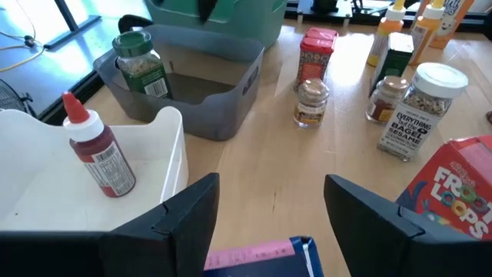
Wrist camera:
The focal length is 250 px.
Prompt: Measure how far the small red-capped bottle is from the gripper's fingertips. I need it in meters.
Response: 0.181 meters

Prompt: I want to touch the green-capped spice jar at (x=141, y=65). How should I move, in my own frame (meters)?
Response: Left 0.141 meters, up 0.038 meters, forward 0.217 meters

